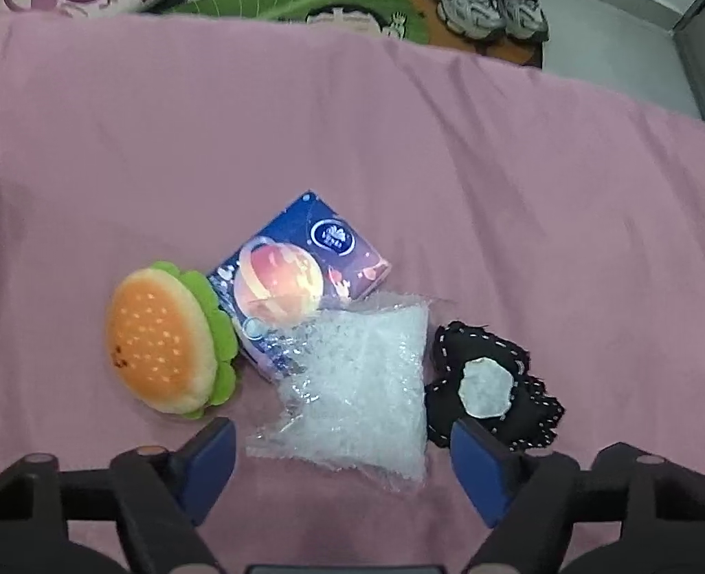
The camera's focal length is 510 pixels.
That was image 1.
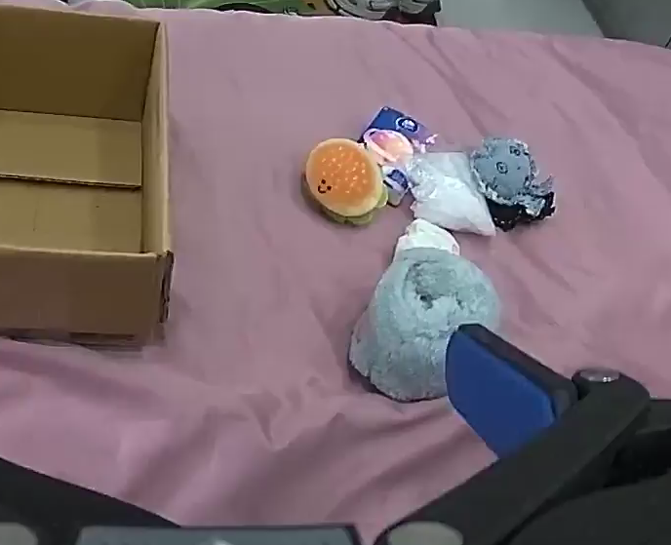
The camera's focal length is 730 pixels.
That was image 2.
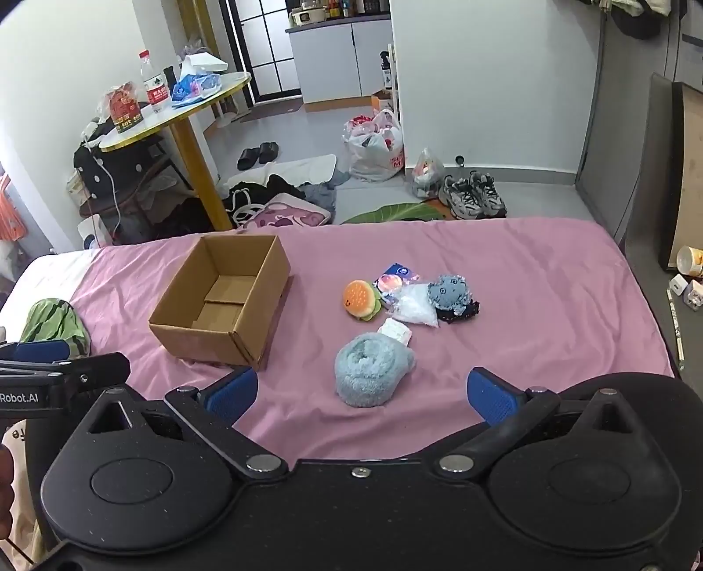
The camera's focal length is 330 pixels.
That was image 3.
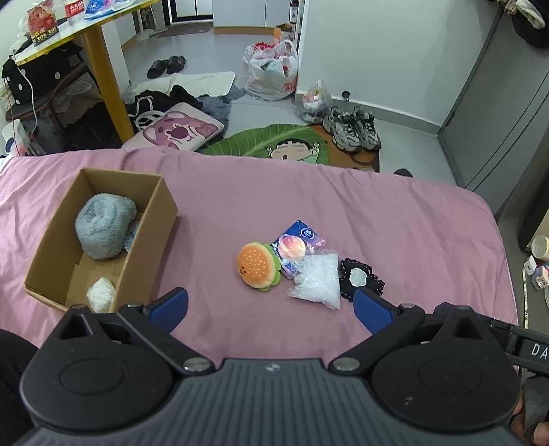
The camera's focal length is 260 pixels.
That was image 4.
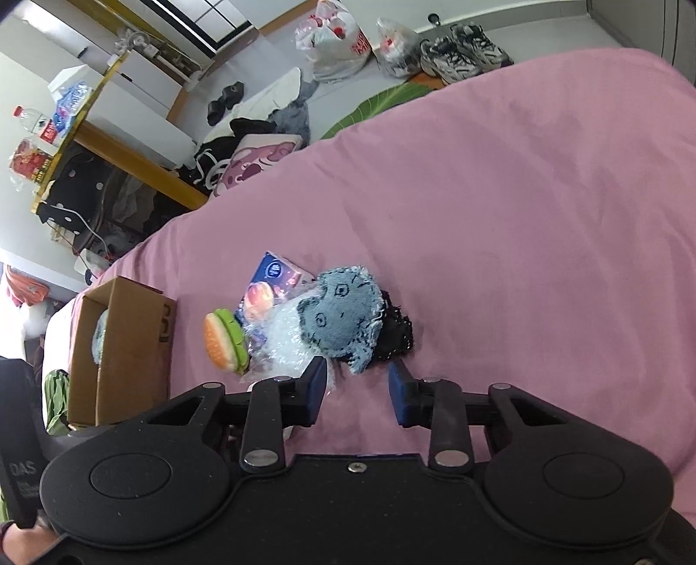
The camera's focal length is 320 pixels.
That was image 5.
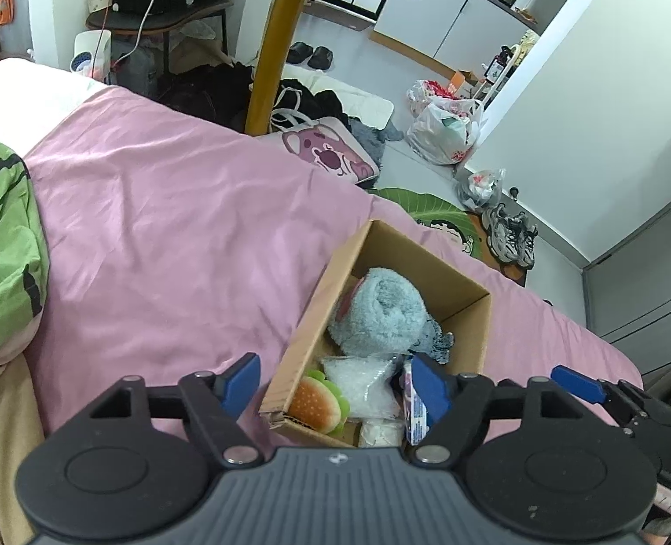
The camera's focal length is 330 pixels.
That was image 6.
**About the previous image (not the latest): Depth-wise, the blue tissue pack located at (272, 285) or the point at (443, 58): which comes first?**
blue tissue pack located at (272, 285)

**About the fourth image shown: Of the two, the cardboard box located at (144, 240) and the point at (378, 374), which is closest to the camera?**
point at (378, 374)

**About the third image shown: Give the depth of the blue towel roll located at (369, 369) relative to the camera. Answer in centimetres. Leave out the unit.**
36.2

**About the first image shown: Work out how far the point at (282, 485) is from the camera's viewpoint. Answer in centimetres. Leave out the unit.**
20.2

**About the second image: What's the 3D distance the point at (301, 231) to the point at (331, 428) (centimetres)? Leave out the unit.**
15.2

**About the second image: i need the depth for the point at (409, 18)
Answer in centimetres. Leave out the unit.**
139.9

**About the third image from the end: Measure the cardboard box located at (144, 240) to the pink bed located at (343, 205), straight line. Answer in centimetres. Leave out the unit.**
30.0

